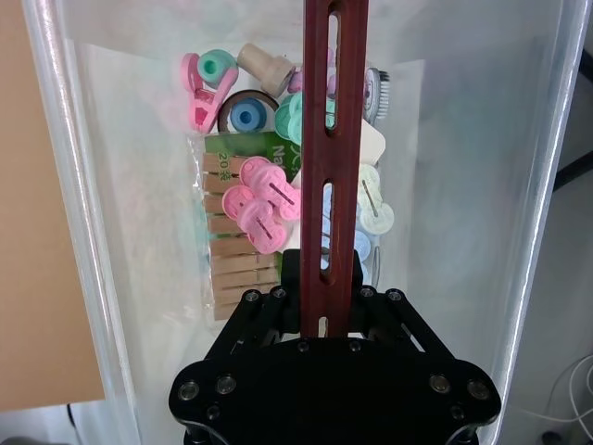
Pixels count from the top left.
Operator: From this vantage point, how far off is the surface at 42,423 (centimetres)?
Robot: about 56.9 centimetres
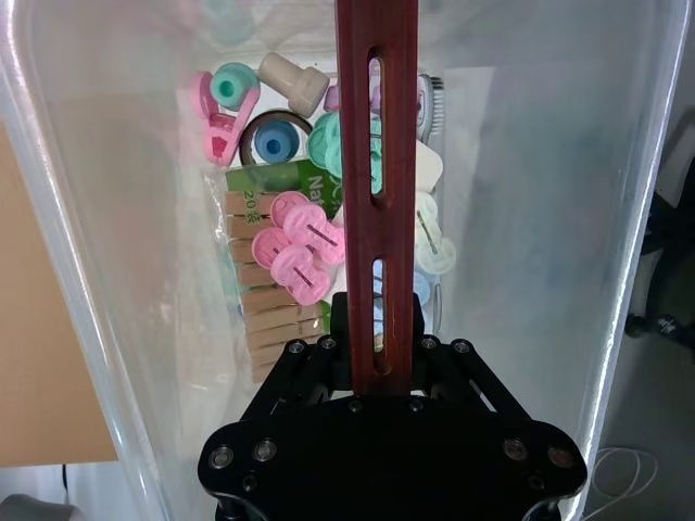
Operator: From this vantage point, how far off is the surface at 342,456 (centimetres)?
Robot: about 10.8 centimetres
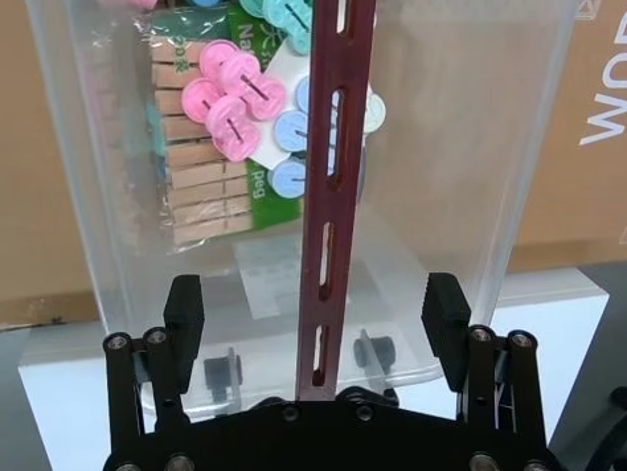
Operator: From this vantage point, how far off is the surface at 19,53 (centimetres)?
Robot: about 29.3 centimetres
